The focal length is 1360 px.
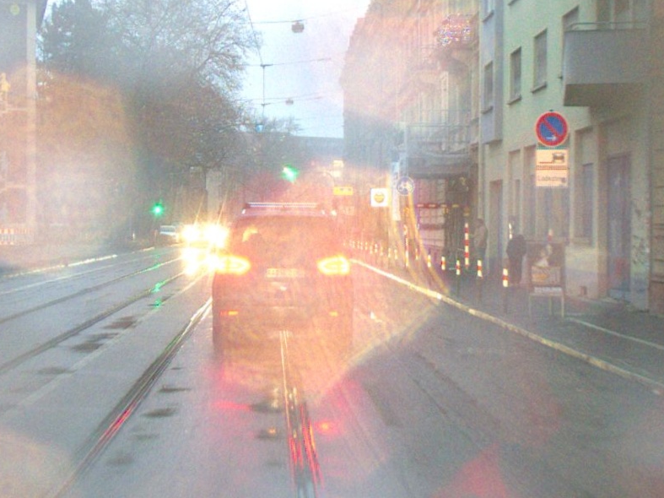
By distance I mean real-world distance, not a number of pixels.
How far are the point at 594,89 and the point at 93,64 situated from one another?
5145 centimetres

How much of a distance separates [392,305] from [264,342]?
1.63 metres

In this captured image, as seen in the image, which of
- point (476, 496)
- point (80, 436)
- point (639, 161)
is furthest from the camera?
point (639, 161)

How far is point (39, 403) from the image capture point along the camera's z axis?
11.8m

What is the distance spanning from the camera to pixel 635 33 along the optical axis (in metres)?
24.7

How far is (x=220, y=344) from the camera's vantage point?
16645 mm

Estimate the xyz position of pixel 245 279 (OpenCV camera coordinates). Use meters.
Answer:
(-1.06, 0.36, 16.75)

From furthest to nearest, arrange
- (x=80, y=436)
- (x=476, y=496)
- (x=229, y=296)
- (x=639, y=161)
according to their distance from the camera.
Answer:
(x=639, y=161)
(x=229, y=296)
(x=80, y=436)
(x=476, y=496)

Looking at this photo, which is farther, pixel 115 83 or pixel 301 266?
pixel 115 83

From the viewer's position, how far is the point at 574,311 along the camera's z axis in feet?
79.2

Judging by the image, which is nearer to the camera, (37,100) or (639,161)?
(639,161)

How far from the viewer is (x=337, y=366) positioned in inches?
653

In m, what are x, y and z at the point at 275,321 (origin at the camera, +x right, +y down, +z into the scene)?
(-0.69, 0.83, 16.62)

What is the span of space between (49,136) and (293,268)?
6077cm

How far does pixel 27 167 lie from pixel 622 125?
2174 inches

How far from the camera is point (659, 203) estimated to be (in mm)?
24397

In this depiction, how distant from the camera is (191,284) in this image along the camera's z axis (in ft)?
54.6

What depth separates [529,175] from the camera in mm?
24258

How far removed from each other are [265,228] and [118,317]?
208 centimetres

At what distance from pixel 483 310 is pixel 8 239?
5470 cm

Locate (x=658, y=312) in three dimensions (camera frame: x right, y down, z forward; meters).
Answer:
(5.69, 1.05, 23.91)

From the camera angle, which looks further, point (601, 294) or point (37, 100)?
point (37, 100)

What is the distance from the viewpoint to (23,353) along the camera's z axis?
1671 cm
